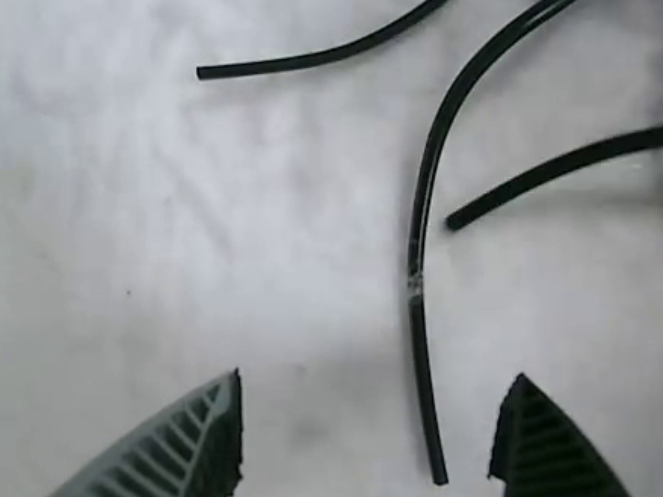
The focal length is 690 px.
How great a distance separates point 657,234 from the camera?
0.145 meters

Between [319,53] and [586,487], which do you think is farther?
[319,53]

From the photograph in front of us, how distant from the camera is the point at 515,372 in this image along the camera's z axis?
0.480ft

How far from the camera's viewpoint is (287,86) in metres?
0.157

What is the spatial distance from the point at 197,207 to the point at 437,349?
2.45 inches

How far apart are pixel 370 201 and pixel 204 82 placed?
0.048 meters

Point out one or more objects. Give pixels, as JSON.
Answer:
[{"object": "loose cord", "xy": [420, 358]}]

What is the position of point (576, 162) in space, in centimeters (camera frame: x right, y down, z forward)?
(4.9, -1.7, 14.6)

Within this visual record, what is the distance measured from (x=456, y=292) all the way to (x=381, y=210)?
24 millimetres

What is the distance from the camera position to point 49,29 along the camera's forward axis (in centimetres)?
16.5

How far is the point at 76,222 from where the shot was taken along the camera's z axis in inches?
6.30

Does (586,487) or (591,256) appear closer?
(586,487)

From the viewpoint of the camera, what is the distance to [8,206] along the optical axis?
0.533 feet

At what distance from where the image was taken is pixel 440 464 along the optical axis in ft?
0.467

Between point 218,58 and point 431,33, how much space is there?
0.048 metres

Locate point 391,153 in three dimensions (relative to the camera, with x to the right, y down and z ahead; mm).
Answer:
(13, -21, 152)

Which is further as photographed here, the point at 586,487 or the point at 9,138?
the point at 9,138

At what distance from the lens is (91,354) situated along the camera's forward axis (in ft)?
0.514
